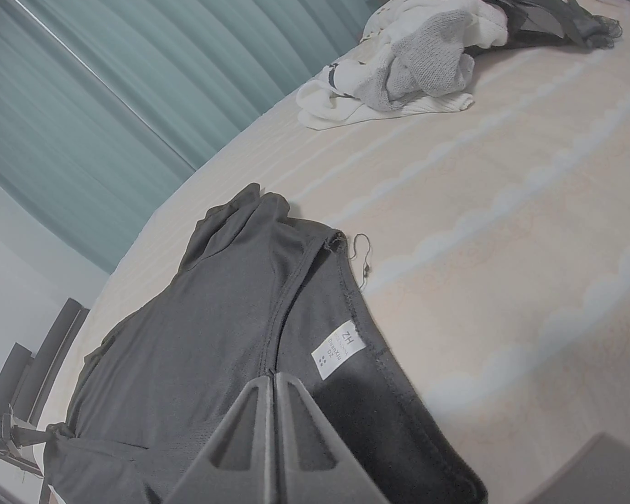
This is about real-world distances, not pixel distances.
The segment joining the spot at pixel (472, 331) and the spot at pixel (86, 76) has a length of 204.7 cm.
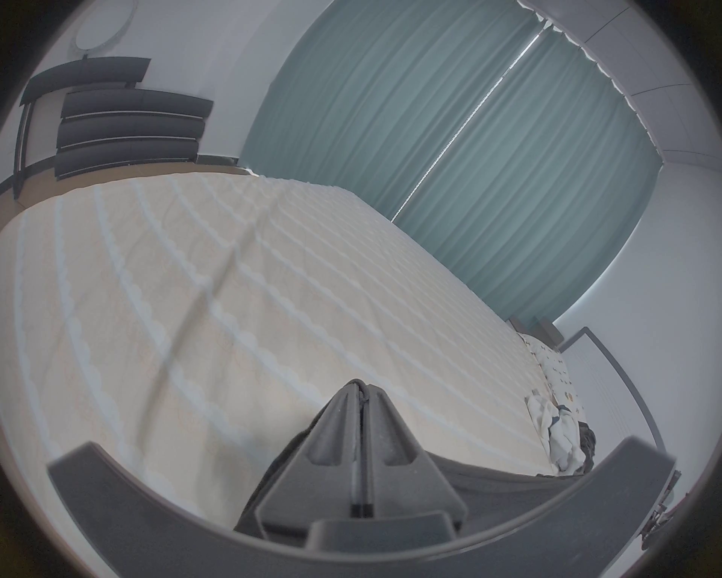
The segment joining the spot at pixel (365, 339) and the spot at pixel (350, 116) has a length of 165.3 cm.
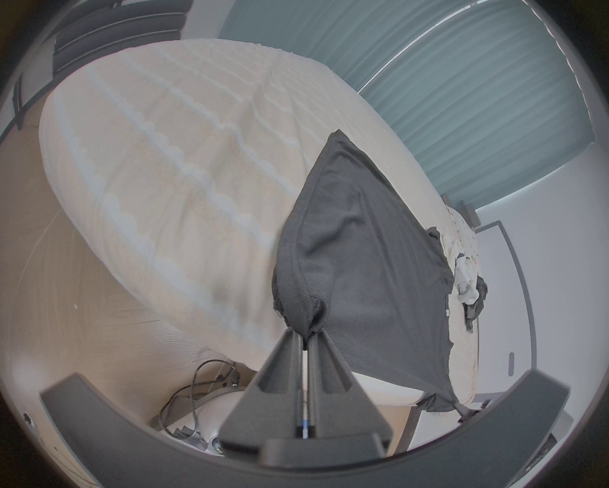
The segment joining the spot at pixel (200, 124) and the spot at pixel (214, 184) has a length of 9.3 cm.
